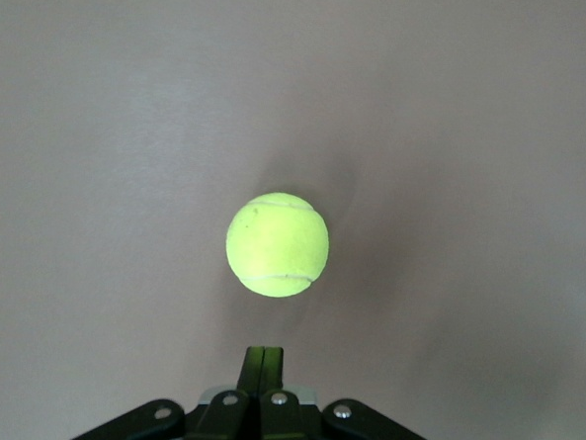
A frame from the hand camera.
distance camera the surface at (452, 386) ~30.1 centimetres
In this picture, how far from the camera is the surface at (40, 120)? ~24.4 centimetres
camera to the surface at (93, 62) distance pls ~24.4 centimetres
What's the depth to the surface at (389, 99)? ~26.8 centimetres
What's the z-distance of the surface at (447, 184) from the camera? ~28.0 centimetres
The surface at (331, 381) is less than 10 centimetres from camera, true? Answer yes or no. no
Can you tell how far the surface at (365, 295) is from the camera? ~28.4 centimetres
